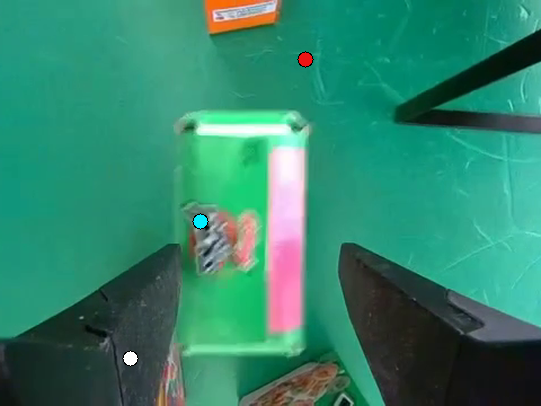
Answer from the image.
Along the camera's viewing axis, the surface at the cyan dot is 11.0cm out.
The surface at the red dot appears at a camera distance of 23.1cm.
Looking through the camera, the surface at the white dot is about 6.4cm away.
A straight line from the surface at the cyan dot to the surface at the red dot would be 16.0cm long.
